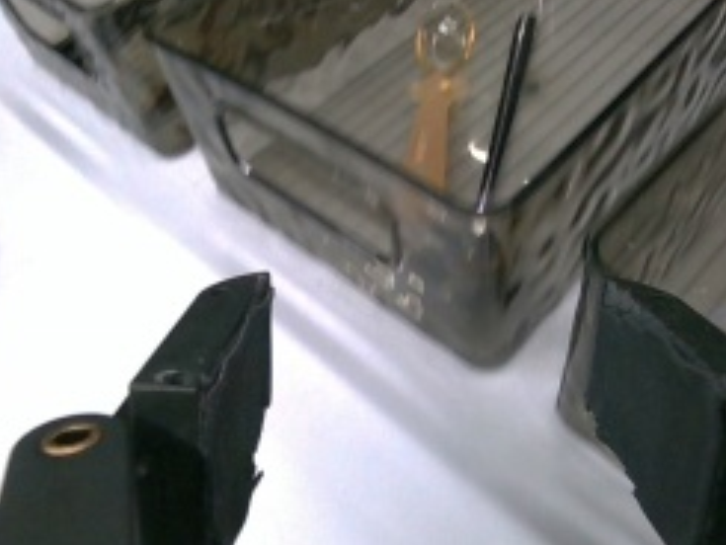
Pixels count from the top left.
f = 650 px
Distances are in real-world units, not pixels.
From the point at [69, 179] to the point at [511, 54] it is twenty-two centimetres.
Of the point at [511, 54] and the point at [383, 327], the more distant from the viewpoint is the point at [511, 54].
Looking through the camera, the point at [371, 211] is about nineteen centimetres away.
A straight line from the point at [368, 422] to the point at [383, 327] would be four centimetres long.
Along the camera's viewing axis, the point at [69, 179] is thirty centimetres out.
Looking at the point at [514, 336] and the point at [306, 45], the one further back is the point at [306, 45].
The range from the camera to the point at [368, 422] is twenty centimetres.
